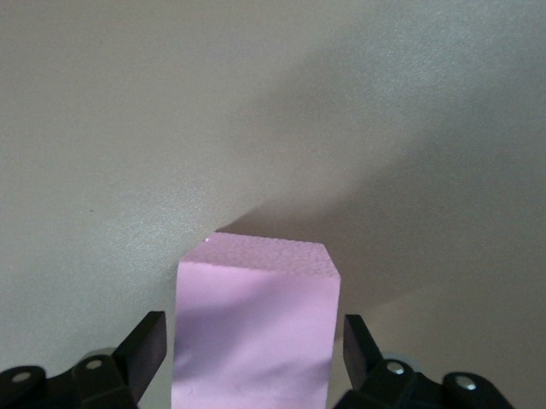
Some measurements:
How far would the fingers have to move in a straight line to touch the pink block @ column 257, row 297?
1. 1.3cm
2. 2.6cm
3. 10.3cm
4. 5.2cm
4. 5.2cm
